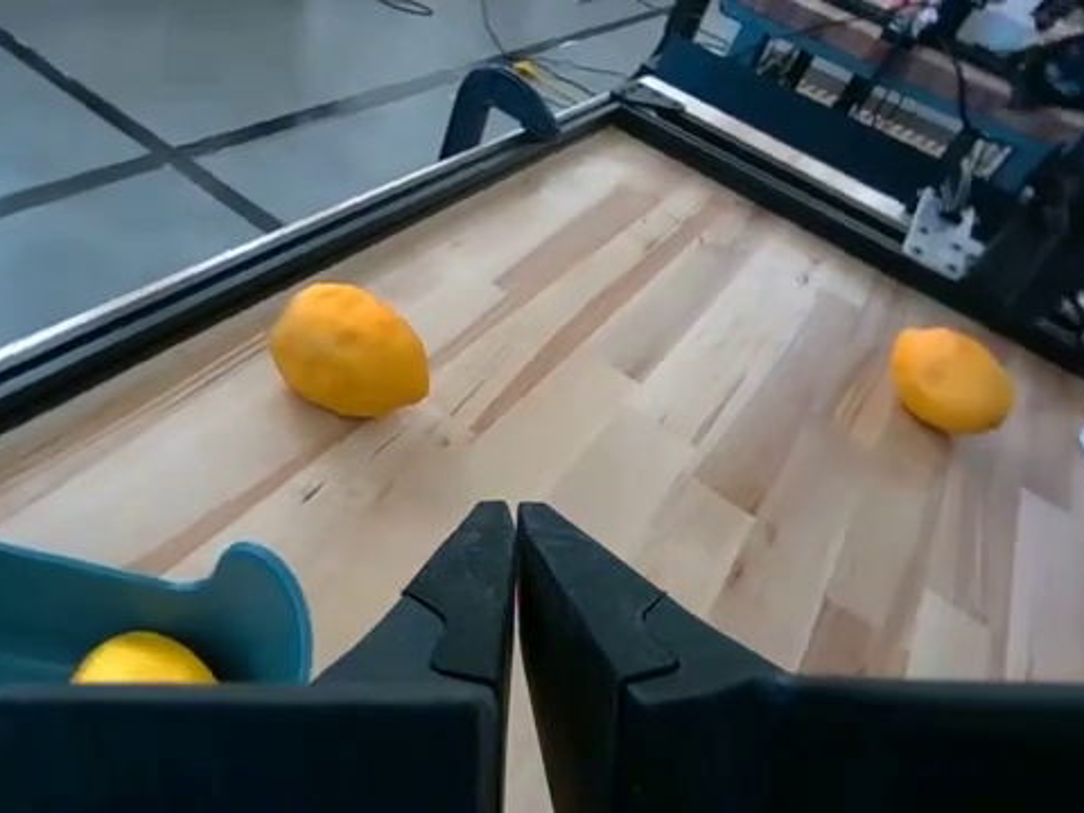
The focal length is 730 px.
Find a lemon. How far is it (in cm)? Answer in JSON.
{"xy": [138, 658], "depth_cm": 20.7}
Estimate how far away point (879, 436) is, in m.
0.46
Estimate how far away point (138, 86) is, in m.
2.31
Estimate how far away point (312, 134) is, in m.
2.37
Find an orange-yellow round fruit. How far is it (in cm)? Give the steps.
Position in the image: (348, 353)
Endpoints: (283, 311), (420, 399)
Span in pixels = sqrt((420 - 283)^2 + (399 - 311)^2) = 163 px
True span: about 7.4 cm
Distance = focal length * true span / span in pixels = 730 * 7.4 / 163 = 33.1 cm
